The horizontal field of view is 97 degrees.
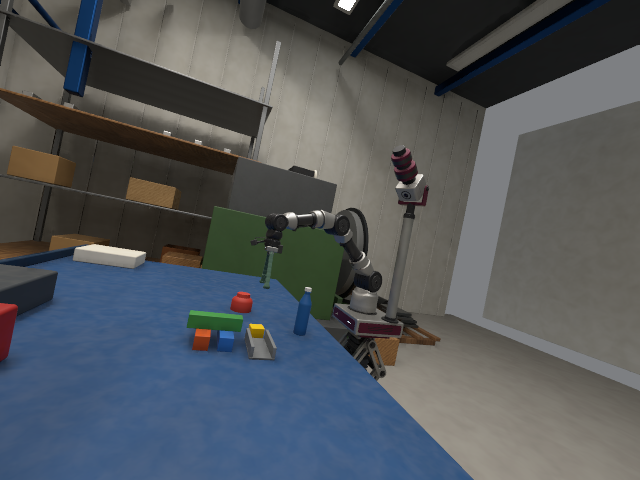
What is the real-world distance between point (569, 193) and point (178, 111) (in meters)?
9.785

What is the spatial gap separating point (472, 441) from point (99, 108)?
281.08 inches

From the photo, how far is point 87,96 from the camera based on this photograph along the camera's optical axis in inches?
197.18

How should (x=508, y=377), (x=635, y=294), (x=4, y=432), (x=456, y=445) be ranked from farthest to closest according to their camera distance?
(x=635, y=294)
(x=508, y=377)
(x=456, y=445)
(x=4, y=432)

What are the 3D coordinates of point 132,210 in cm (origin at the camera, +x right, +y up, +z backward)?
(-353.0, 55.5, -534.8)

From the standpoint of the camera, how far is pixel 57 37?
136.29 inches

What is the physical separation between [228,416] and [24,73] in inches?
273.64

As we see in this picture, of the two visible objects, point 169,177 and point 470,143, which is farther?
point 470,143

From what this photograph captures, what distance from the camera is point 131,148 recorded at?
5.041m

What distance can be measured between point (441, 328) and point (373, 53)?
6.657 metres

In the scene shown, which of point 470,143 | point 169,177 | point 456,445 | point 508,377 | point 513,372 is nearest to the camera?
point 456,445

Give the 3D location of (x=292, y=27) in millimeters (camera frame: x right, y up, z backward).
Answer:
(-593, 4580, -6123)

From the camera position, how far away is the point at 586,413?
344.8 cm

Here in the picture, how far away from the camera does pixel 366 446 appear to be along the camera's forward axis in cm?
66.0

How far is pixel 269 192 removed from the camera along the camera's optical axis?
3.513 metres

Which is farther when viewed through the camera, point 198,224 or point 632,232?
point 632,232

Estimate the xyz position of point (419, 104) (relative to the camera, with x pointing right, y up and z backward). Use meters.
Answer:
(2.567, 3.496, -7.330)

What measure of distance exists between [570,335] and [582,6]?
6.967 metres

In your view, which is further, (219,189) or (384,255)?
(384,255)

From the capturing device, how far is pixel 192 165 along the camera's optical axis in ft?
18.510

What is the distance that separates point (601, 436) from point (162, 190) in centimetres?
605.0

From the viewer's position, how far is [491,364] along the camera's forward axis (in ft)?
15.108

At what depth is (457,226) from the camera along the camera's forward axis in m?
8.015
